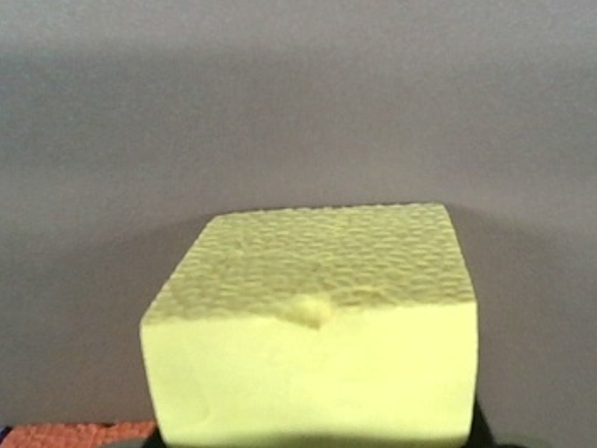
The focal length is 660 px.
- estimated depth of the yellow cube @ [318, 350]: 113 mm
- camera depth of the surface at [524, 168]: 160 mm
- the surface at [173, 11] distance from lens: 158 mm
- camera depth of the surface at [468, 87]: 155 mm
